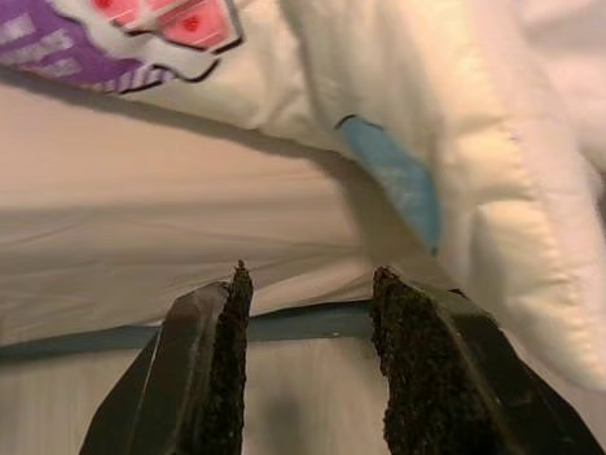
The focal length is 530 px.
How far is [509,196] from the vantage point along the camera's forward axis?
0.223 m

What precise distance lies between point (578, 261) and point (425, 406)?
170 mm

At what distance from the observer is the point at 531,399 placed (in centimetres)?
6.6

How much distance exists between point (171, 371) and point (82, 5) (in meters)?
0.252

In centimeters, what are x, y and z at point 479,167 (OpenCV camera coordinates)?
(7.2, -2.4, 22.3)

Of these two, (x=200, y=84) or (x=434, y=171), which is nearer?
(x=434, y=171)

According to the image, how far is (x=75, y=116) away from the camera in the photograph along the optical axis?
31.8 centimetres

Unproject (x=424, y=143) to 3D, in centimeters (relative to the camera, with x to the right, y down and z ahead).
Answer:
(5.2, -3.6, 23.6)

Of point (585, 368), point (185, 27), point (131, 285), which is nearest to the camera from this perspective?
point (585, 368)

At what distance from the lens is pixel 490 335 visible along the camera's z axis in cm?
7.6

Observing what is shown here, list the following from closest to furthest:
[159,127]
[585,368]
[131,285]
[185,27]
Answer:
[585,368], [185,27], [159,127], [131,285]

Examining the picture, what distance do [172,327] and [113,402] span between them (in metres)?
0.014

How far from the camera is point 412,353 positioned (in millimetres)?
89

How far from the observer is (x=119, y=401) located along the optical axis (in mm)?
67

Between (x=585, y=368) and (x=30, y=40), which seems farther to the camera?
(x=30, y=40)

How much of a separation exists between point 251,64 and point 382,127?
8.5 centimetres

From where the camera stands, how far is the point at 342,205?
0.359 metres

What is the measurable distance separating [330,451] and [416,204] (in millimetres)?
501

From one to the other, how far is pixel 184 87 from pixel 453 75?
14.8 cm

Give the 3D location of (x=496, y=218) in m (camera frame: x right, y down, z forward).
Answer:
(0.081, -0.004, 0.229)

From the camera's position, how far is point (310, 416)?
0.683 m

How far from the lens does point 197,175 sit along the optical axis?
32.6 cm

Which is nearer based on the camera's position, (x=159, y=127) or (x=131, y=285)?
(x=159, y=127)
